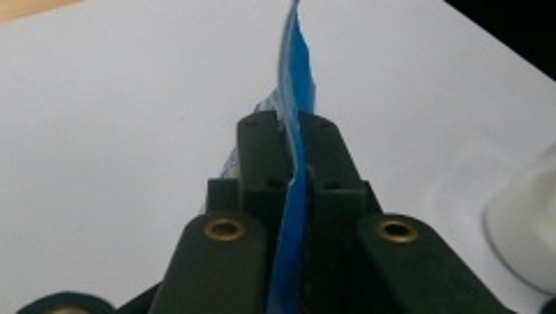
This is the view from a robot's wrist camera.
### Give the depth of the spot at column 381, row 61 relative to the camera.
Estimated at 44 centimetres.

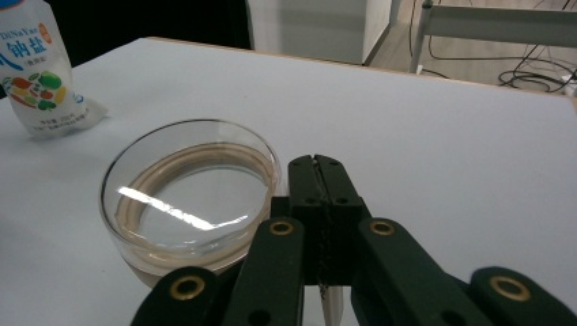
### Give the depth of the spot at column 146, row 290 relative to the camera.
Estimated at 20 centimetres.

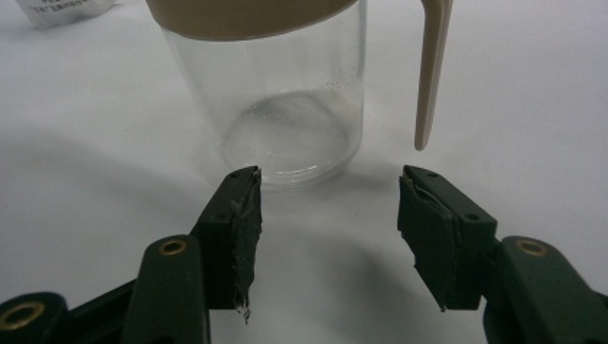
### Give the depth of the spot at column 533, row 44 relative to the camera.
Estimated at 20 centimetres.

